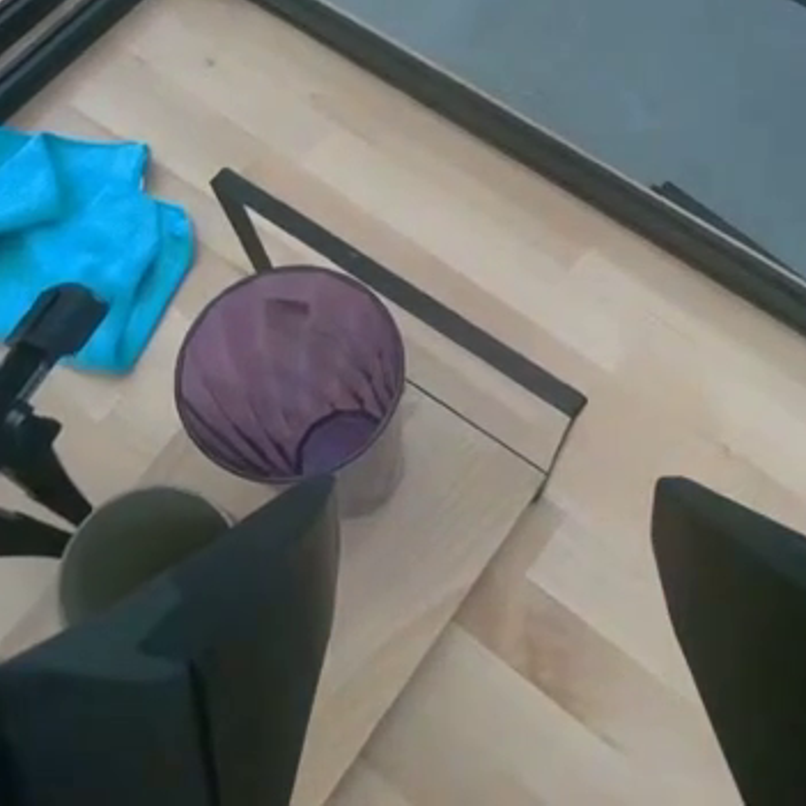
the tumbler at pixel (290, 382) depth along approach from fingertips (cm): 27
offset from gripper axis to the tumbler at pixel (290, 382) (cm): left by 9 / down by 8
